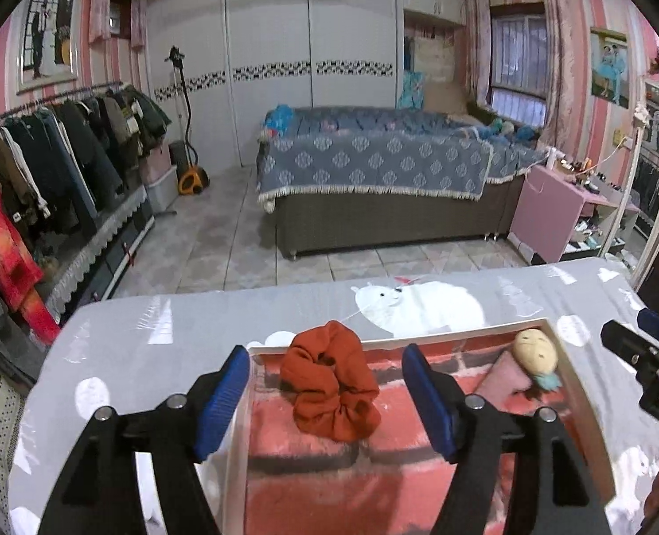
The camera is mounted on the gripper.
Order the surface at 460,242 and the surface at 121,304 by distance to the camera: which is closest?
the surface at 121,304
Need to know how much deeper the surface at 427,74 is than the surface at 333,184. A rough figure will do.
around 4 feet
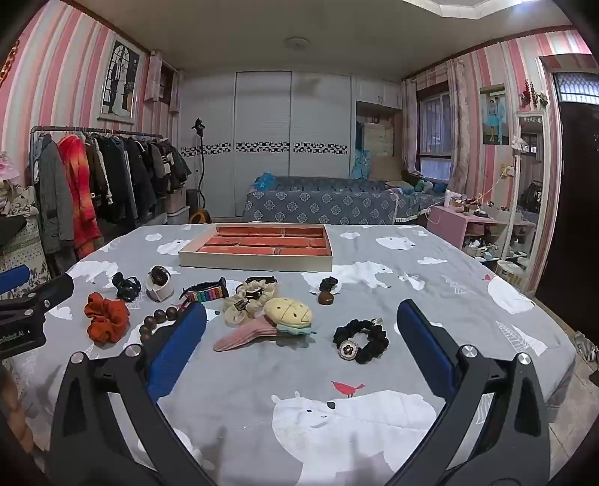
Order the surface at 159,167 and the surface at 262,150 by distance to the camera: which is closest?
the surface at 159,167
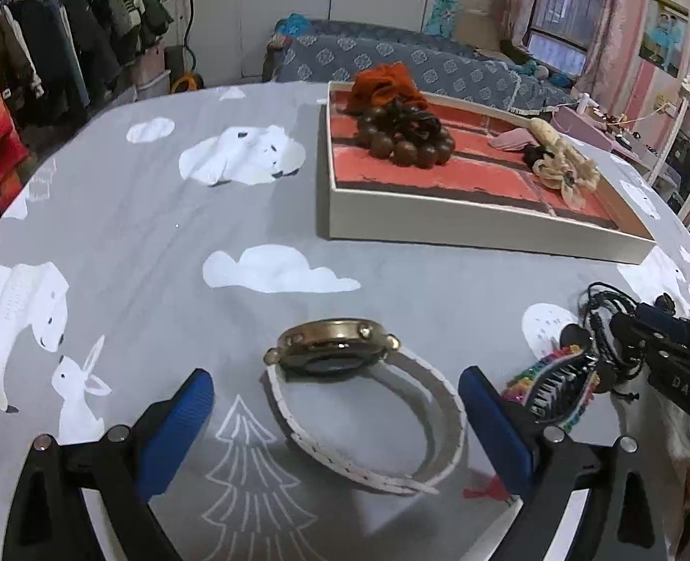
Order the surface at 159,85 and the surface at 597,302 by distance to the camera: which is closest?
the surface at 597,302
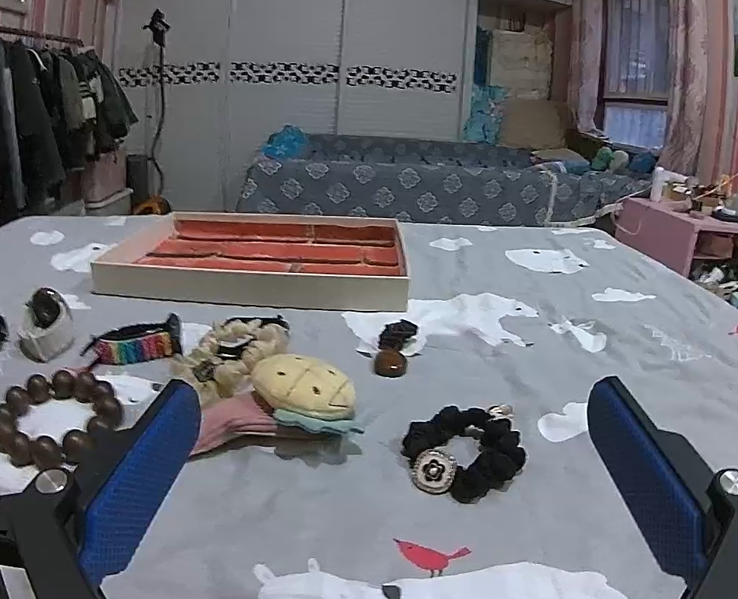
Order the surface at 383,584 and the surface at 275,179 by distance to the camera: which is closest?
the surface at 383,584
